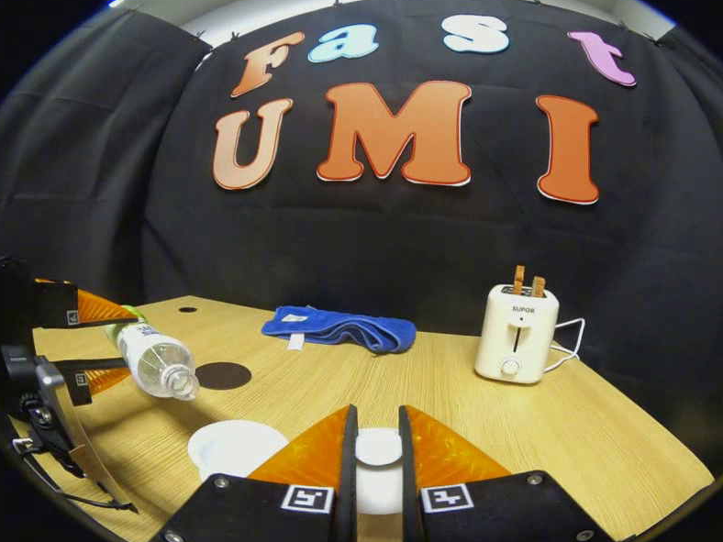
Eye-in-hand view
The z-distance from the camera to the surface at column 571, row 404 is 30 cm.
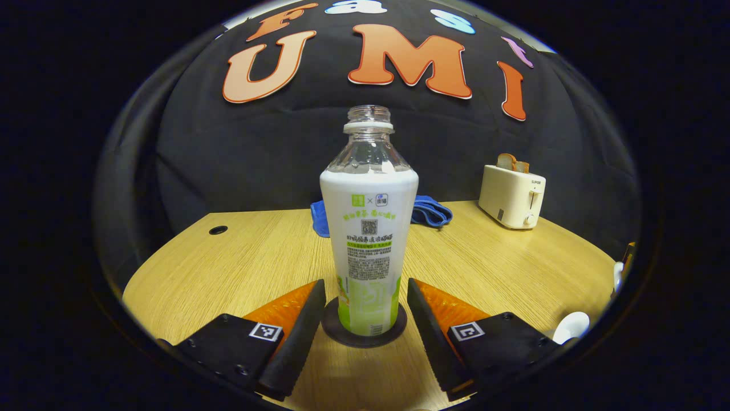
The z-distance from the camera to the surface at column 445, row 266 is 25 cm.
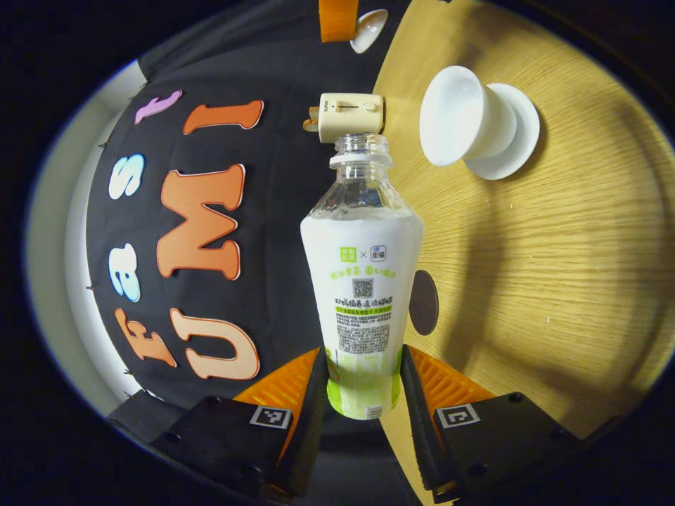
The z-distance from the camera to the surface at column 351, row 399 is 12 cm.
